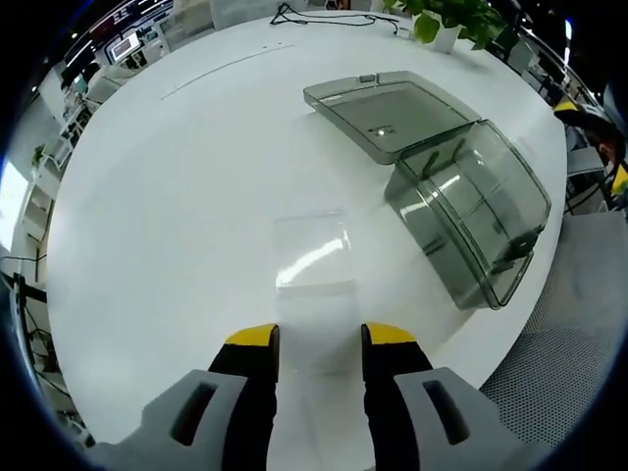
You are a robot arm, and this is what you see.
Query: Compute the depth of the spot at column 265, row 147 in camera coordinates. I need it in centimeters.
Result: 17.1 centimeters
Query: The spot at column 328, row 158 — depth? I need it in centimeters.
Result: 16.6 centimeters
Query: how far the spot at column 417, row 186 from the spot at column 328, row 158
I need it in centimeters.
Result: 8.5 centimeters
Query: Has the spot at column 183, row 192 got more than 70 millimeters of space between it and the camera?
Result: yes
